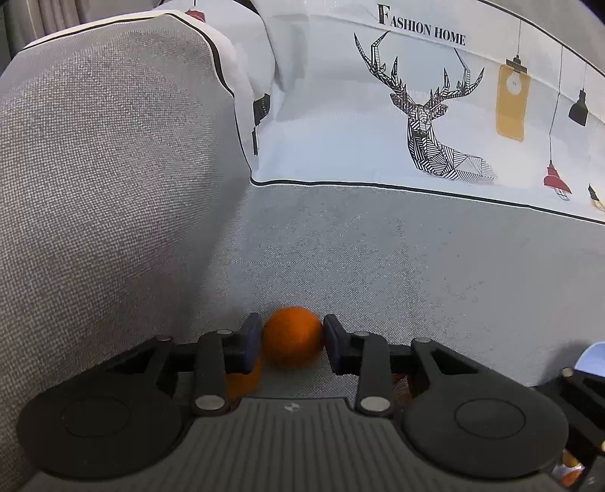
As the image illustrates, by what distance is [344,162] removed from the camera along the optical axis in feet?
0.916

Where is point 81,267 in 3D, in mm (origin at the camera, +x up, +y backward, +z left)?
(-4, -73, 70)

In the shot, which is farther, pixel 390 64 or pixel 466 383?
pixel 390 64

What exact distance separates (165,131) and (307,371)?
158 millimetres

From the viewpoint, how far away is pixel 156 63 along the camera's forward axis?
10.5cm

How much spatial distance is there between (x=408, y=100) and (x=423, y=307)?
253mm

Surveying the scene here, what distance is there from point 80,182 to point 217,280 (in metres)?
0.135

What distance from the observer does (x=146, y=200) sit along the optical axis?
0.343ft

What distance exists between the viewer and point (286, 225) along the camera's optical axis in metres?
0.233

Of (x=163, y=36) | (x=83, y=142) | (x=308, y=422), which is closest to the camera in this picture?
(x=308, y=422)

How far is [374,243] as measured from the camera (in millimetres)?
223

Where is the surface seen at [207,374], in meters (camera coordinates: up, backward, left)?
(-0.034, -0.072, 0.025)

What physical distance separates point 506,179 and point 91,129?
40.7 cm

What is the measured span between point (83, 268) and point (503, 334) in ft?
0.868

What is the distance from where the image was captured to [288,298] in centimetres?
19.7

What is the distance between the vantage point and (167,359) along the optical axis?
7.8cm

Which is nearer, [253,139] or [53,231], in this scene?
[53,231]

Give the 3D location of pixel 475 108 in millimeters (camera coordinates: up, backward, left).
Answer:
(195, -283, -241)

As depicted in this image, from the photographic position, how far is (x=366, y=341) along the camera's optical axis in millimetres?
95

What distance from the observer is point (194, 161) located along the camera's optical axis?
136 mm

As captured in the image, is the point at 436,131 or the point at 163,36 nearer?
the point at 163,36

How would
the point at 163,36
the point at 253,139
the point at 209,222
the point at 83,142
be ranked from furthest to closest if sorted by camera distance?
the point at 253,139
the point at 209,222
the point at 163,36
the point at 83,142

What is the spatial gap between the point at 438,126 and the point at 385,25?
14.2 centimetres
